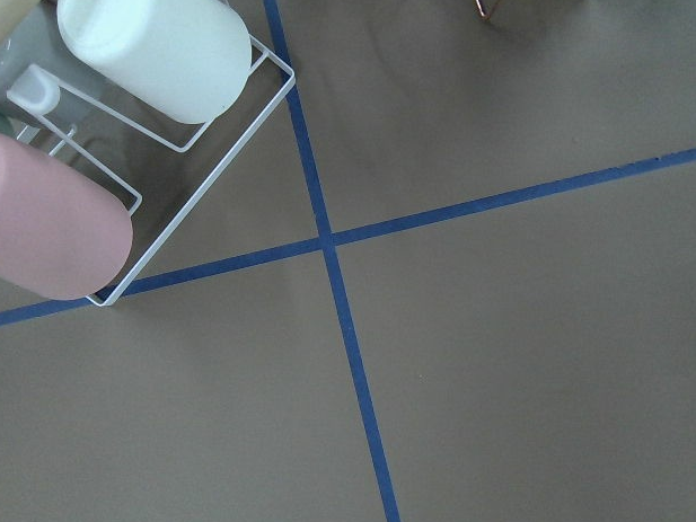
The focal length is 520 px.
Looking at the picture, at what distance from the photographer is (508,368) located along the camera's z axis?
403 mm

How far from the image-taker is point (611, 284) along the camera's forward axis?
40.7cm

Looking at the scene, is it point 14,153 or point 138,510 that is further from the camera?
point 138,510

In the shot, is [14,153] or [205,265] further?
[205,265]

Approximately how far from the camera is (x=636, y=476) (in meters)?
0.40

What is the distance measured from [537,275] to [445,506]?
18.9 cm

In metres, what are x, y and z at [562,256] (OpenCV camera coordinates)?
(0.167, -0.004, 0.409)

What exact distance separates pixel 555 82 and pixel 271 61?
22.7 centimetres

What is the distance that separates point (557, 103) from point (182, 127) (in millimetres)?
299

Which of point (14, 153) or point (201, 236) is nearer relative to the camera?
point (14, 153)

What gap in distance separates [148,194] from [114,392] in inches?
6.12

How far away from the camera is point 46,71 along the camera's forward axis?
27.0 centimetres

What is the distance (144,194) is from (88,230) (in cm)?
10.8

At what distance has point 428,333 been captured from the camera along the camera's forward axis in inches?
15.93

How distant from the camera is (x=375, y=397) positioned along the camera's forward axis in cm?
40.1

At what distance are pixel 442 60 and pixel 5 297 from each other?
39.2cm

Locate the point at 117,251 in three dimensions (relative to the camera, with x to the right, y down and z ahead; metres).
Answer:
(-0.147, -0.006, 0.336)

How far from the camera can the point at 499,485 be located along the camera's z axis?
397 mm

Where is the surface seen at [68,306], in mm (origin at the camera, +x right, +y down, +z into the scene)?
(-217, 35, 406)

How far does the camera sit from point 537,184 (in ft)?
1.35

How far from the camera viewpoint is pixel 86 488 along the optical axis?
39.7 cm
